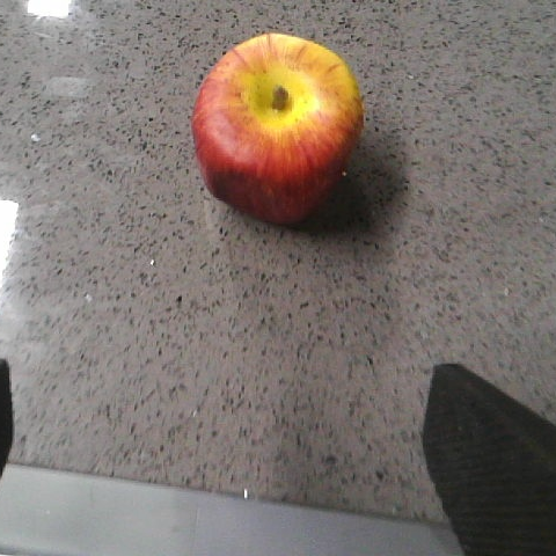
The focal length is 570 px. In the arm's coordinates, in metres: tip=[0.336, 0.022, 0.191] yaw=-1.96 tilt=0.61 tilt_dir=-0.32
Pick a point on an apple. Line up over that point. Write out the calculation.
Apple: pixel (278, 116)
Spot straight below the gripper: (232, 401)
Gap right in the image ≈ 0.016 m
Gap up in the image ≈ 0.105 m
Image right, in the arm's axes = (cos(yaw), sin(yaw)) = (cos(-1.96), sin(-1.96)) = (-0.379, -0.925)
Image up, in the arm's axes = (-sin(yaw), cos(yaw)) = (0.925, -0.379)
Move = gap right × image right + gap up × image up = 0.016 × (-0.379, -0.925) + 0.105 × (0.925, -0.379) = (0.091, -0.055) m
Target = tip + move = (0.336, 0.022) + (0.091, -0.055) = (0.427, -0.033) m
Length of the move = √(0.091² + (-0.055)²) = 0.106 m
Lined up to begin with (within 0.02 m)? 0.106 ≥ 0.02, so no
